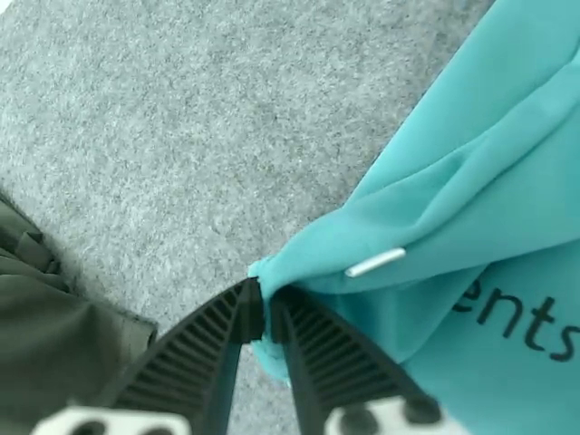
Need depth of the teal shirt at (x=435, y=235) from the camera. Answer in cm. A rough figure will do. 12 centimetres
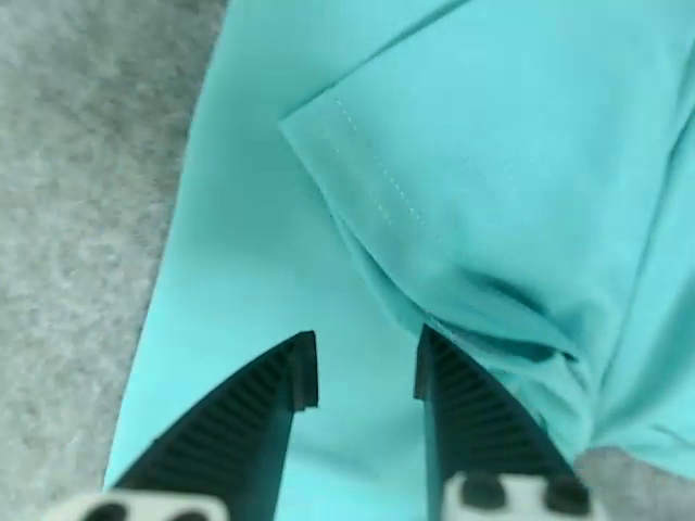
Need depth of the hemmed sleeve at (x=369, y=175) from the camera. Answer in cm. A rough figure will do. 15 centimetres
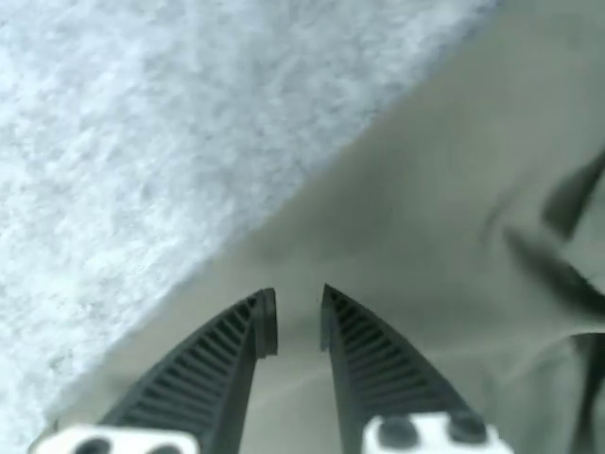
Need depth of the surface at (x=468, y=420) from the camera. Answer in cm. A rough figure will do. 8 centimetres
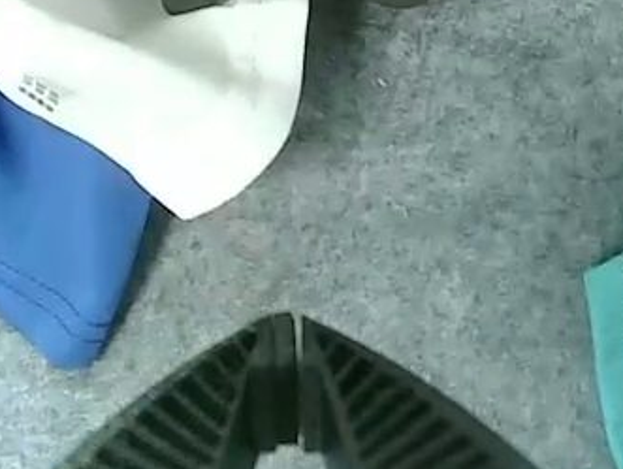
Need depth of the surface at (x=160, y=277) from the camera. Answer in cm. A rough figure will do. 26 centimetres
